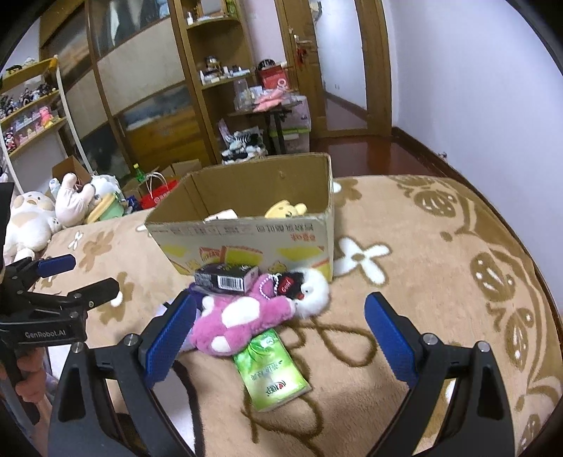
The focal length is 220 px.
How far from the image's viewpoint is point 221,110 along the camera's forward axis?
4.248 feet

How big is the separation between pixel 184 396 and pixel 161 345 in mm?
196

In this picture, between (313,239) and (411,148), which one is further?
(411,148)

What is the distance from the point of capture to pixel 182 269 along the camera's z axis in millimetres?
308

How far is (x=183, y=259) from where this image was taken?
0.287m

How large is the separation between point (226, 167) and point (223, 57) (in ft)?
4.331

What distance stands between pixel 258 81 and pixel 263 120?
13.62 inches

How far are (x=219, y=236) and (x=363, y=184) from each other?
30.4 centimetres

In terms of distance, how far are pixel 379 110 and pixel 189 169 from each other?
168.3 centimetres

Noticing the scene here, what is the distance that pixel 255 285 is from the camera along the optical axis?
0.777 ft

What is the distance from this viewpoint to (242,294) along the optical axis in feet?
0.748

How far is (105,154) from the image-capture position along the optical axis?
4.245 feet

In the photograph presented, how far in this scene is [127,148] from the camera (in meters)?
1.229

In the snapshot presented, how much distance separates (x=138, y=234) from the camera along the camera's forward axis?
1.418 ft

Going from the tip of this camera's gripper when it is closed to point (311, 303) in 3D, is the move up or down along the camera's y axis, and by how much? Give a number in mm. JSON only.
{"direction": "down", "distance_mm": 38}

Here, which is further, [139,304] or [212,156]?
[212,156]

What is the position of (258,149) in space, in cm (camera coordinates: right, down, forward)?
(-13.7, -52.3, 128.7)

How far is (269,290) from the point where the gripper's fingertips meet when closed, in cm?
10.7

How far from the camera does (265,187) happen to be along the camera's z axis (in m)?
0.346

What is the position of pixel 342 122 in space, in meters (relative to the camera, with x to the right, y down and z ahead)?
(0.574, -1.032, 1.785)

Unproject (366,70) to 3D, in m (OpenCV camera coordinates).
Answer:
(0.733, -1.395, 1.357)

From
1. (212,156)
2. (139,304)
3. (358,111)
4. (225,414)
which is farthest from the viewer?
(358,111)

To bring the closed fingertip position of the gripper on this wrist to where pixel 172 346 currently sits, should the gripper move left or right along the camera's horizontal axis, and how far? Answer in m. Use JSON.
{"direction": "left", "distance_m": 0.046}

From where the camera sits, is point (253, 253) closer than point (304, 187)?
Yes

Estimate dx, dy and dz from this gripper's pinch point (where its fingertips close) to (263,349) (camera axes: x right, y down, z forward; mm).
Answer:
(-18, 77, 60)

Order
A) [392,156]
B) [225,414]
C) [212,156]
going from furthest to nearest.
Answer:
[392,156], [212,156], [225,414]

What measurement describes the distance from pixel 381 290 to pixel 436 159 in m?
1.512
